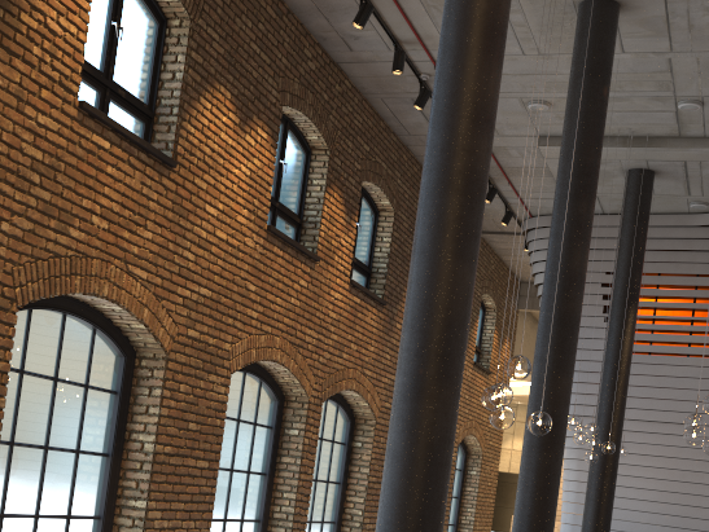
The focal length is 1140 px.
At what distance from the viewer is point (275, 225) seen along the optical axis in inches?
516

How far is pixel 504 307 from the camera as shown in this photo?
24.4 metres

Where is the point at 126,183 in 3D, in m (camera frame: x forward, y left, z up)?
(9.43, 1.87, 0.68)

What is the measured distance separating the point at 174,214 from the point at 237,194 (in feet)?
4.49

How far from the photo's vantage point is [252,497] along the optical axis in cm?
1319

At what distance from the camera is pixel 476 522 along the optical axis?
77.1ft

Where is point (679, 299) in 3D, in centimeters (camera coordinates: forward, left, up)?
(2001, -547, -61)

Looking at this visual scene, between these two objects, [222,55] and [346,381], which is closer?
[222,55]

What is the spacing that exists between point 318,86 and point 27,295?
19.7 ft

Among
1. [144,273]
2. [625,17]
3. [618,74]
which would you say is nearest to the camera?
[144,273]

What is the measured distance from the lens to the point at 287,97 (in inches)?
495

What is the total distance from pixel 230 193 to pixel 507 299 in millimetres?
14064

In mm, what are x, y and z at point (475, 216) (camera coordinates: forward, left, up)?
(6566, -664, 262)

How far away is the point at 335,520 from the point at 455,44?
10.6 m

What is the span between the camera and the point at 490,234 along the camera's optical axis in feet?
70.4

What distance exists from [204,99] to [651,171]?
7.65 metres

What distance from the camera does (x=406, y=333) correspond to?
6482 mm

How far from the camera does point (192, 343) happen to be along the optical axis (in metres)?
10.7

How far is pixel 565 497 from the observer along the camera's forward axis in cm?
1908

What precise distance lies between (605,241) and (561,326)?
29.2 ft

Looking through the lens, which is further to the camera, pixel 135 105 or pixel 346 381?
pixel 346 381

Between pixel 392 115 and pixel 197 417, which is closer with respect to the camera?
pixel 197 417

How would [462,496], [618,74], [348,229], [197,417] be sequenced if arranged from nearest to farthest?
[197,417] < [618,74] < [348,229] < [462,496]
